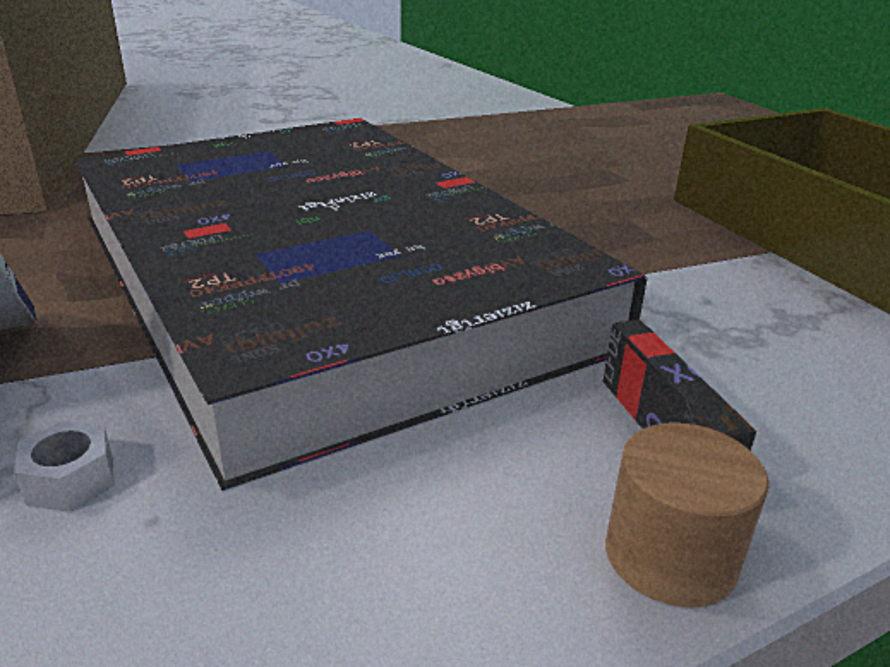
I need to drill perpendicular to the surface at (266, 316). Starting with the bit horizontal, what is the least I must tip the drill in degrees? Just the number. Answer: 90
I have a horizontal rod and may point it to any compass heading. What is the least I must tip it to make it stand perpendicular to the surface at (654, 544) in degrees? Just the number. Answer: 0
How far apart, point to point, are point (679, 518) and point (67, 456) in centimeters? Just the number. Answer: 14.0
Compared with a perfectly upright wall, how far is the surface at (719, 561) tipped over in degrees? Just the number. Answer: 0
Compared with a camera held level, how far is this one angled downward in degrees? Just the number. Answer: 31
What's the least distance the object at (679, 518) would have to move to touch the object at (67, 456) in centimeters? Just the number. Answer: 11.4
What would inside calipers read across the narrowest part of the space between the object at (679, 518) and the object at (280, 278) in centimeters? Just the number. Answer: 5.1
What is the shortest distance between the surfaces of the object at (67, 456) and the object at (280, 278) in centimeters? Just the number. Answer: 2.0
